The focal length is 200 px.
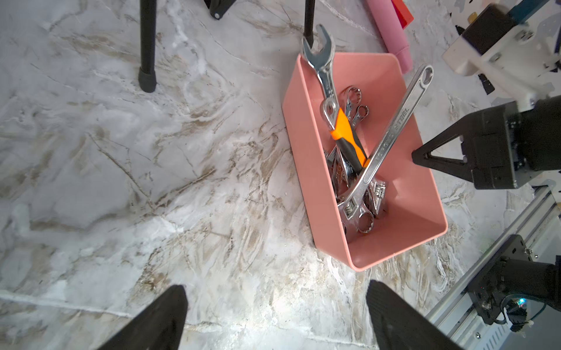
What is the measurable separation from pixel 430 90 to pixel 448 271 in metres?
0.342

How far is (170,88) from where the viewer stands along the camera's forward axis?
24.9 cm

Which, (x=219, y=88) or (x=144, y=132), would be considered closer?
(x=144, y=132)

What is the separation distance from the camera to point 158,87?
0.801 ft

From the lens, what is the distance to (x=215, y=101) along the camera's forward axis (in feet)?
0.868

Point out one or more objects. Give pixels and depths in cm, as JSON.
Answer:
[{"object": "orange-handled wrench", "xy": [346, 133], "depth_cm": 22.6}, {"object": "marble table", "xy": [151, 182], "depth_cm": 22.6}]

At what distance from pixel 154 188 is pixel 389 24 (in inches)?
18.61

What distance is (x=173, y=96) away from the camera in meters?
0.249

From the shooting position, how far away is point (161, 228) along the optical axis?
0.222 meters

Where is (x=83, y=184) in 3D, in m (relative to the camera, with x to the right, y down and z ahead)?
(-0.203, 0.002, 0.205)

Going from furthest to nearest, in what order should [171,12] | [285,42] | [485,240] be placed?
[485,240], [285,42], [171,12]

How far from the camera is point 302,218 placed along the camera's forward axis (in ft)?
0.911

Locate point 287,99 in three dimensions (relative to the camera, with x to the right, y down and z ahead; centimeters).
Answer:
(1.3, -10.4, 26.5)

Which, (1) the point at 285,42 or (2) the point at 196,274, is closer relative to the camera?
(2) the point at 196,274

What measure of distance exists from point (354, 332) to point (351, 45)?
0.446 m

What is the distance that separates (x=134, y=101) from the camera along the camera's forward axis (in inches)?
9.18

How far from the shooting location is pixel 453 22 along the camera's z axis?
535 mm

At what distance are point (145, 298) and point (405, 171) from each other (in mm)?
351
